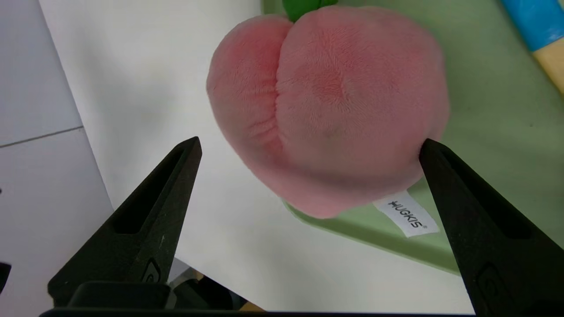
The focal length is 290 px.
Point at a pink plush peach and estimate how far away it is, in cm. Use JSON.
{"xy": [328, 84], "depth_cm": 11.5}
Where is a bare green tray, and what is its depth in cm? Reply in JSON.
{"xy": [504, 134], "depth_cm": 14.9}
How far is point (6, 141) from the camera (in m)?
0.412
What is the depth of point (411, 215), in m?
0.196
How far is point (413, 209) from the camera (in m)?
0.193
